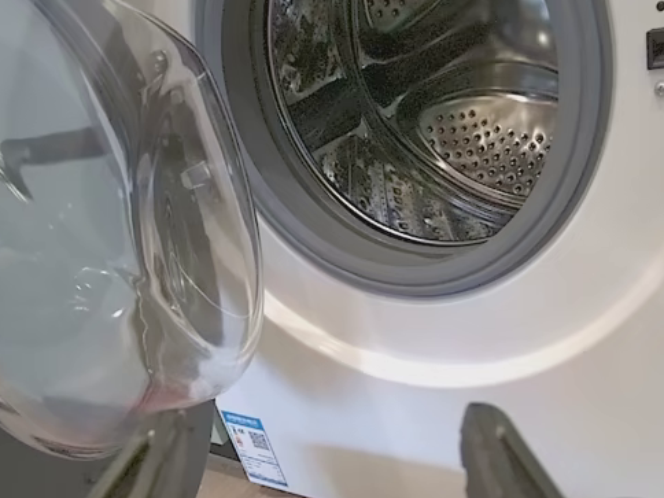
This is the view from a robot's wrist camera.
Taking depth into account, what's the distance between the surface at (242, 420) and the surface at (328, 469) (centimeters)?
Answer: 12.1 cm
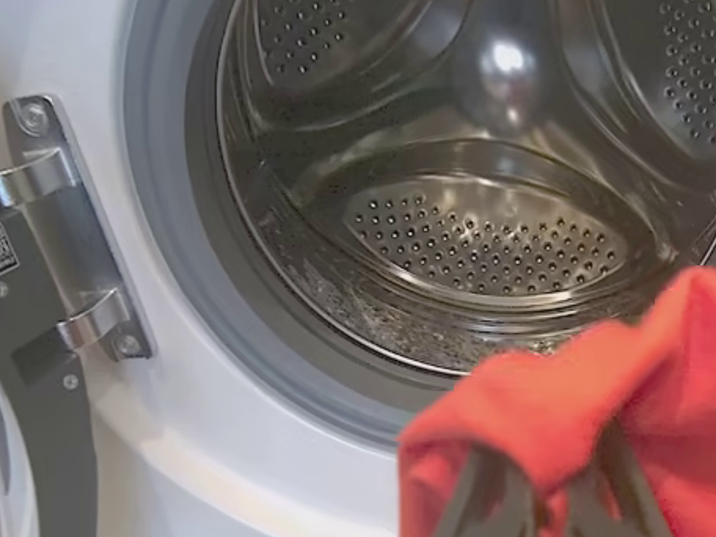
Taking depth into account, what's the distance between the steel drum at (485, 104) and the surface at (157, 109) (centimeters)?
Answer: 15.0 cm
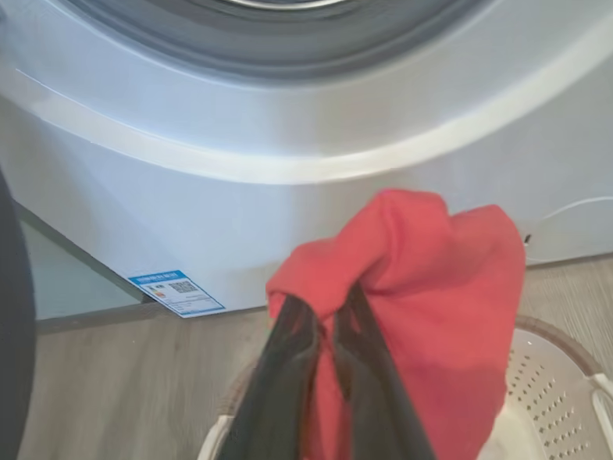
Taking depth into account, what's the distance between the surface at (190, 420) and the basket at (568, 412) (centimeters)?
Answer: 41.3 cm
